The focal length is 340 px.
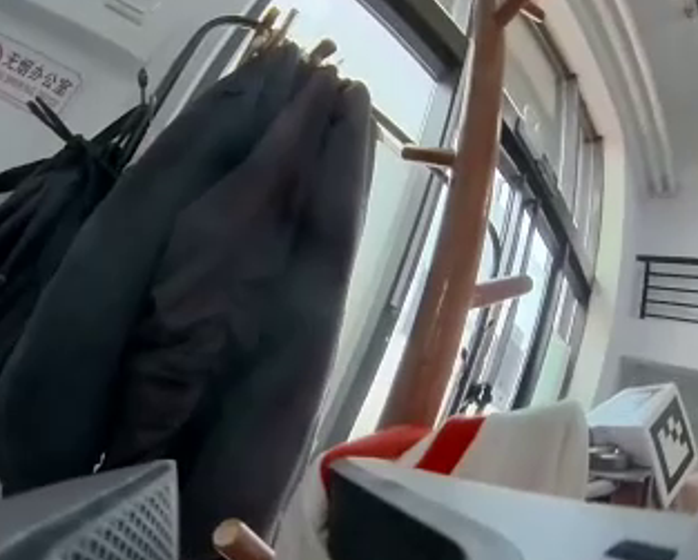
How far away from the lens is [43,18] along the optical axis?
1.187 feet

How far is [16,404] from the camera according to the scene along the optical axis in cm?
16.6

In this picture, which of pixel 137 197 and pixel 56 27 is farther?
pixel 56 27

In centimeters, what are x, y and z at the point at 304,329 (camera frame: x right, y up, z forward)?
(-3.9, -4.4, 29.9)

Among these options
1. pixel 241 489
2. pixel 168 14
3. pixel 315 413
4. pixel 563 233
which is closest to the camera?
pixel 241 489

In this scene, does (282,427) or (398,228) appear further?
(398,228)

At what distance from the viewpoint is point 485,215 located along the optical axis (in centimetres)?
23.9

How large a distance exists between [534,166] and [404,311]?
1.435 meters

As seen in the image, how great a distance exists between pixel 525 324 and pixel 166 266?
2.457m

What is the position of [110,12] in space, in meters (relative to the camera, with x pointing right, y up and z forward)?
(-0.403, 0.519, 0.431)

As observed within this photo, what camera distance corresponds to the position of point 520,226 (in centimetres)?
209.0

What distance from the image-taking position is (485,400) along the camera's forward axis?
178.0 cm

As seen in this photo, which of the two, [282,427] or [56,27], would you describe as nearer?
[282,427]

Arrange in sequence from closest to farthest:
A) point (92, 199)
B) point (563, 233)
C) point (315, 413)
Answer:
point (315, 413) → point (92, 199) → point (563, 233)

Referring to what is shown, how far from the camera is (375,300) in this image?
133.1cm

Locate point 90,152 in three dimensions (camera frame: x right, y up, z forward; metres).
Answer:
(-0.353, 0.191, 0.369)

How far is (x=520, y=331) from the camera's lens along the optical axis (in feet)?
7.311

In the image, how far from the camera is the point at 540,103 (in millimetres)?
2701

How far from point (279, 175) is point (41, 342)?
0.846 feet

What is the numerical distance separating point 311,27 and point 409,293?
1.152m

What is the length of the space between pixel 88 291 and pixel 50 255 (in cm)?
19.4

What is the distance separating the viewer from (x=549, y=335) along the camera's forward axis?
7.990ft

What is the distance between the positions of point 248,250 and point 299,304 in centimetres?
6.7
